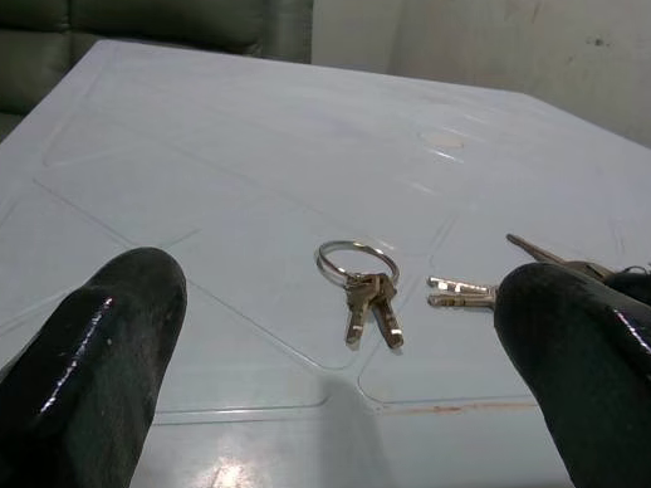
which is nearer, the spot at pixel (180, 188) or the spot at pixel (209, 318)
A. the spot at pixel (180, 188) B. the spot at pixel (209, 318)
B
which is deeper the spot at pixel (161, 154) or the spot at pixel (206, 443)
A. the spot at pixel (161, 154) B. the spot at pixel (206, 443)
A
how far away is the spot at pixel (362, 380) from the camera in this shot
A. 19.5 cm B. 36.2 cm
A
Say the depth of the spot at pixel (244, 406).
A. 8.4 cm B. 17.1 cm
B
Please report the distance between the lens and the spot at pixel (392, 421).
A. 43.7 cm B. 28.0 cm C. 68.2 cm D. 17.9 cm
D
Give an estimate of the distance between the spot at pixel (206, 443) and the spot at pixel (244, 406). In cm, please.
1.9 cm.
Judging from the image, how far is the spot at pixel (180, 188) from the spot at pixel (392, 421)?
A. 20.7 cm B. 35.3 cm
A
